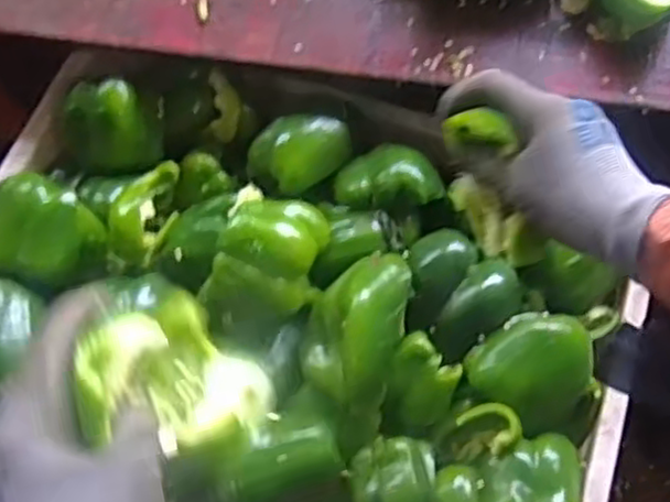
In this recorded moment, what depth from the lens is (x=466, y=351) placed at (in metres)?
0.551

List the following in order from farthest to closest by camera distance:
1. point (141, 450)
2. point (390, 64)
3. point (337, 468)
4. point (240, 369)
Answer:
point (390, 64) > point (337, 468) > point (240, 369) > point (141, 450)

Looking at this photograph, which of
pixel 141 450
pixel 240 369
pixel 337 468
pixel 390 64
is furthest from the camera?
pixel 390 64

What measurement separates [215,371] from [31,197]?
0.267 m

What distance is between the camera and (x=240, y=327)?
55.7 cm

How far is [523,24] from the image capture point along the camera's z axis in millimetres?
613

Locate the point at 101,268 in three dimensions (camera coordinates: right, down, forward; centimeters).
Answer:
(-17.3, 1.3, 63.1)

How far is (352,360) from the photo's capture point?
52.3cm

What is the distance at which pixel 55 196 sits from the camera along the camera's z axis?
2.002 ft

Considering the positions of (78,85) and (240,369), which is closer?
(240,369)

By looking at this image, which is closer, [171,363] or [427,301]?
[171,363]

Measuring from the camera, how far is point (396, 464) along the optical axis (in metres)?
0.517

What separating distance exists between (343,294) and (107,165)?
9.11 inches

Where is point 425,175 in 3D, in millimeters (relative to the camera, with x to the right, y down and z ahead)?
(70, -58, 600)

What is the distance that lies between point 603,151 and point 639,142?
1.818 ft

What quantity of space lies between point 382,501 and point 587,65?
36.1 centimetres

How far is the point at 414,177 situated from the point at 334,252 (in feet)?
0.273

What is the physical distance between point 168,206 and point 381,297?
0.685 feet

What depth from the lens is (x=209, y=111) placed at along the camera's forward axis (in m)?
0.666

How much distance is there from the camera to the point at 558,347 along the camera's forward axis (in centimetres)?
54.2

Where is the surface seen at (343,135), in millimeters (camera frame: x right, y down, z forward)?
(8, -88, 604)

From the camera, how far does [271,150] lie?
61.1 centimetres
